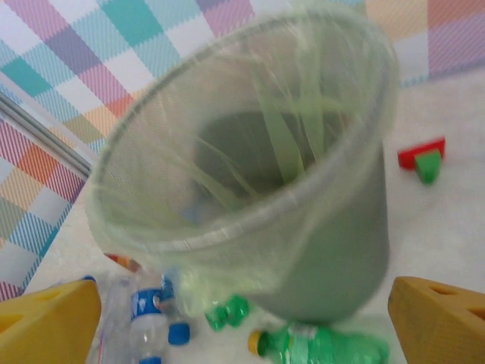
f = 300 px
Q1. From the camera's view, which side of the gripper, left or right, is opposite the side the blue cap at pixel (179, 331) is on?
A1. Right.

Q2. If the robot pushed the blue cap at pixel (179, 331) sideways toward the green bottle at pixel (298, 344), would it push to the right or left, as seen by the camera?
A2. Right.

